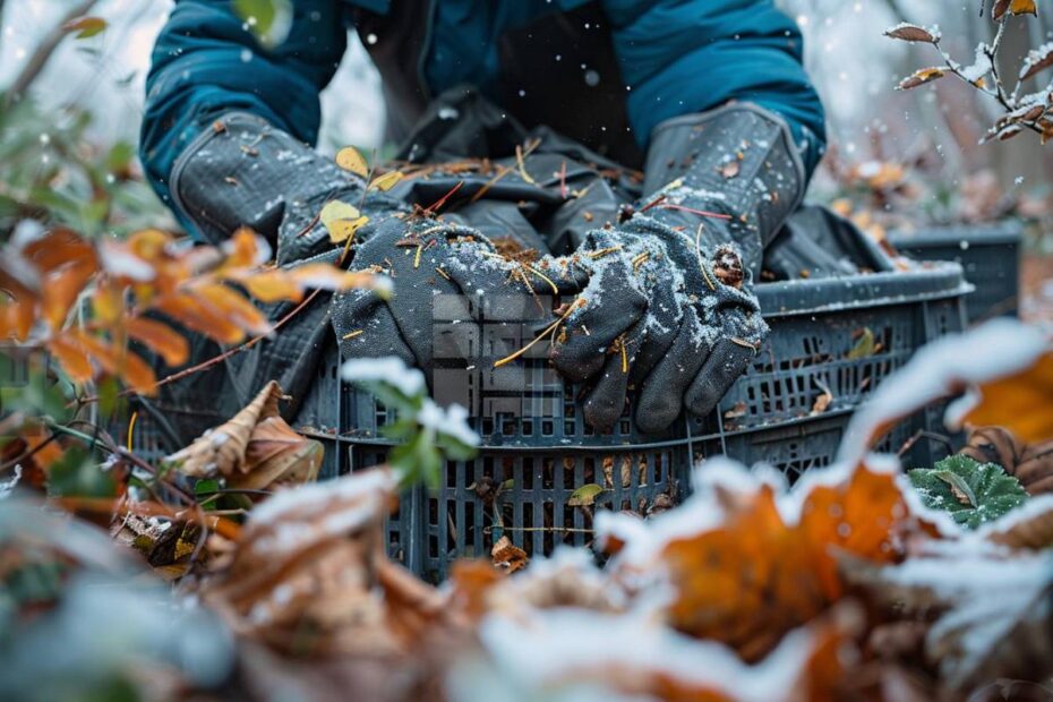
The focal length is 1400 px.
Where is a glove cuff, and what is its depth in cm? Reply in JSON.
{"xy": [249, 178], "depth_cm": 105.8}
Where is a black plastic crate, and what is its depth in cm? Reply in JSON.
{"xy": [635, 460], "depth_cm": 92.0}
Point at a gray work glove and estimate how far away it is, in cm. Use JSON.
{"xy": [683, 270], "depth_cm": 92.2}
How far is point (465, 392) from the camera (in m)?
0.89
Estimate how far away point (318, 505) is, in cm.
59.0
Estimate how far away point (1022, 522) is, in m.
0.63
